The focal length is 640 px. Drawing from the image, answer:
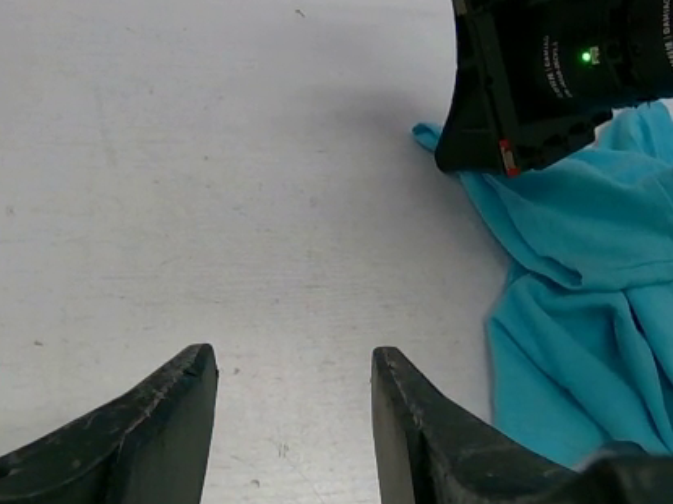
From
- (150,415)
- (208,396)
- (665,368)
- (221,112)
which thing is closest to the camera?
(150,415)

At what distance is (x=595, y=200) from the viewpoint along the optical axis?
388mm

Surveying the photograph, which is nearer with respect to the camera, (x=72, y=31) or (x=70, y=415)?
(x=70, y=415)

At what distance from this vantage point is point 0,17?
41.3 cm

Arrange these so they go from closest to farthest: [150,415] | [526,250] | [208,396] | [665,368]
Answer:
[150,415]
[208,396]
[665,368]
[526,250]

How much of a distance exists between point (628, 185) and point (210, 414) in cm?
32.2

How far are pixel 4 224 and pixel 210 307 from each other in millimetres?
118

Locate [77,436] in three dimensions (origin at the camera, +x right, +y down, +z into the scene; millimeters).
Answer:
(-37, 26, 88)

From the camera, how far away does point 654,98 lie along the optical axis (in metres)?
0.279

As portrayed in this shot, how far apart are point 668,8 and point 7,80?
0.354m

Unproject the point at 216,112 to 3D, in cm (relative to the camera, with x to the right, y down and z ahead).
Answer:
(-7.7, -8.8, 40.7)

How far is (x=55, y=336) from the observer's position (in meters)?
0.301

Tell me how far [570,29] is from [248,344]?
210 mm

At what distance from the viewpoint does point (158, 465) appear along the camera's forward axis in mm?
99

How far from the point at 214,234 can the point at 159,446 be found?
0.857 ft

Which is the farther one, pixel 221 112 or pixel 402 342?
pixel 221 112

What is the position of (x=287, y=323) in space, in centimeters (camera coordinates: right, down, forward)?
(-2.6, 3.8, 33.3)

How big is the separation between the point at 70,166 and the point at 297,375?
0.581 ft

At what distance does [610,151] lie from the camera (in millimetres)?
437

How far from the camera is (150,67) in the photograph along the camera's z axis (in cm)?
41.7

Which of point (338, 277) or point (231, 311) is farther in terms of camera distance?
point (338, 277)

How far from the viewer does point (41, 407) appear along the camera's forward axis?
280 millimetres

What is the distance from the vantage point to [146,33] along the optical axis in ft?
1.426
